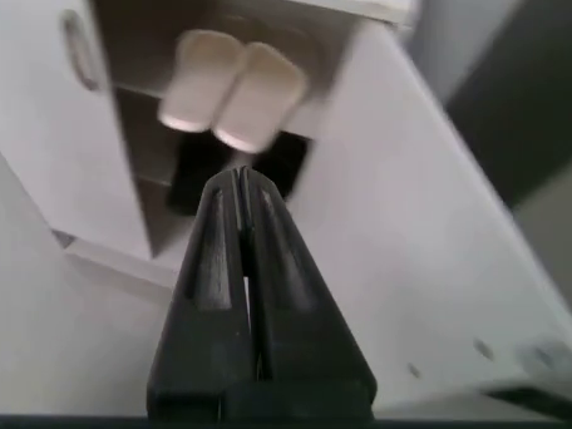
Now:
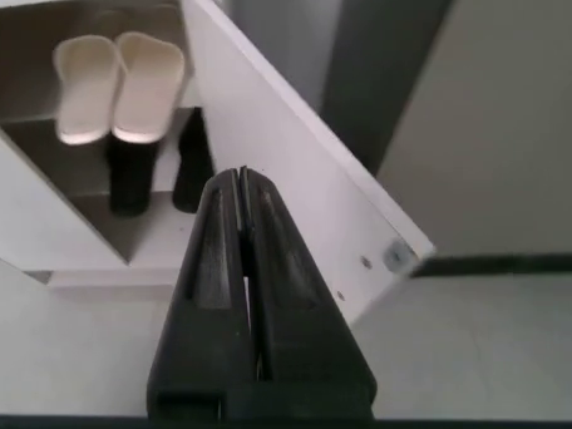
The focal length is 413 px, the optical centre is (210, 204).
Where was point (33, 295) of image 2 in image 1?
[48, 256]
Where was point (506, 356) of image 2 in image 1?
out of view
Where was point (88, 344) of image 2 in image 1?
[84, 321]
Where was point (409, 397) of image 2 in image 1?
out of view
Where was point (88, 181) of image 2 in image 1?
[157, 168]
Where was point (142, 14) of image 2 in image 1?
[269, 32]
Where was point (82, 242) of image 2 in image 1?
[124, 222]
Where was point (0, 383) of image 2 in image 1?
out of view
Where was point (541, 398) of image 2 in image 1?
out of view
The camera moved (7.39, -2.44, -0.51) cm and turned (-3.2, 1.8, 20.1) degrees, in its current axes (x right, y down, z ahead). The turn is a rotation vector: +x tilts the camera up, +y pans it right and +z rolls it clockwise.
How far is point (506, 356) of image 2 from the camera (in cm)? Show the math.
Same point in image 1: out of view, so can't triangulate
Depth by eye ≈ 92.6 cm
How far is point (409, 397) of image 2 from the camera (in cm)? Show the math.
Same point in image 1: out of view, so can't triangulate
Depth by eye ≈ 92.5 cm
